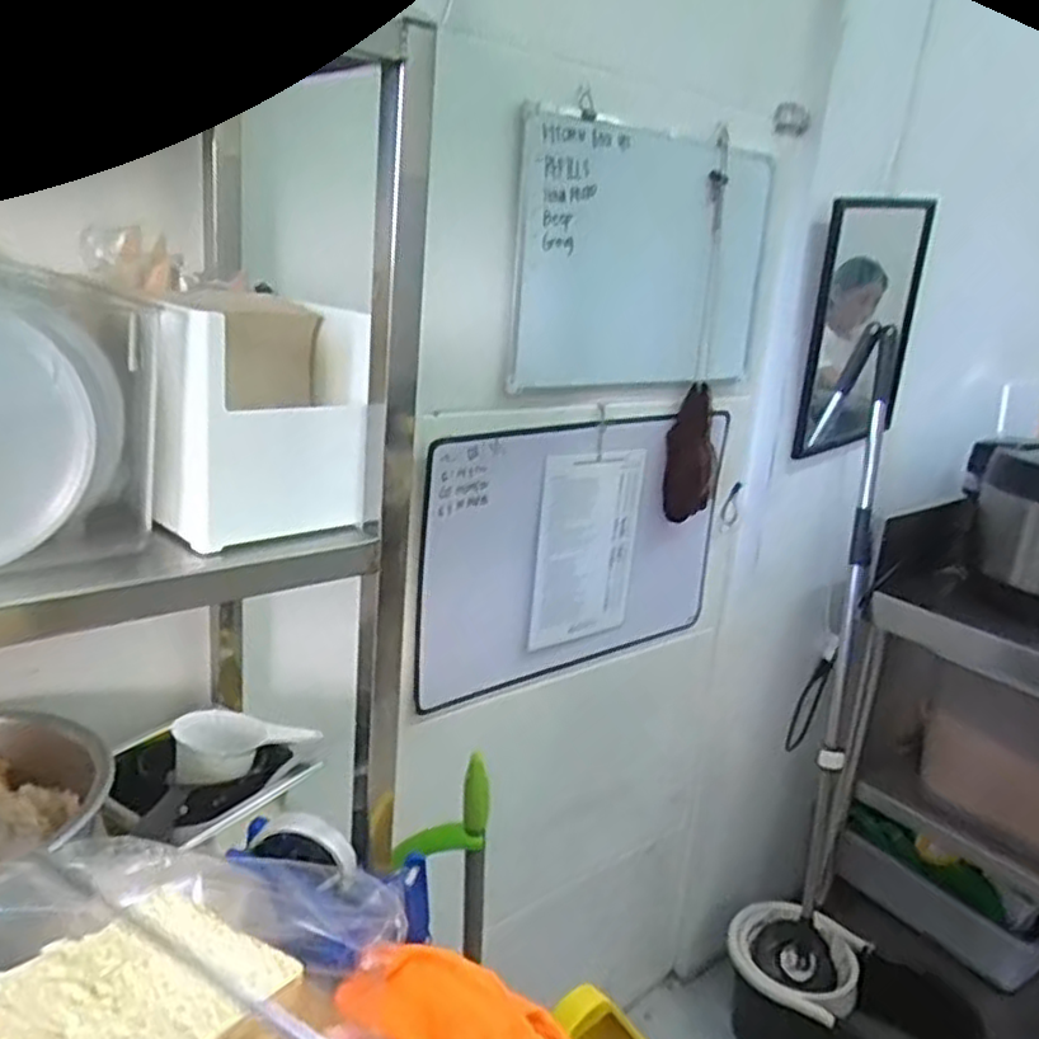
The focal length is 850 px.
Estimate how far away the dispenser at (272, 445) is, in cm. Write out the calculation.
Opposite edges: (221, 291), (221, 552)
True span ≈ 18.7 cm
Apparent span = 552 - 291 = 261 px
Distance from the camera = focal length · true span / apparent span = 850 · 18.7 / 261 = 60.9 cm
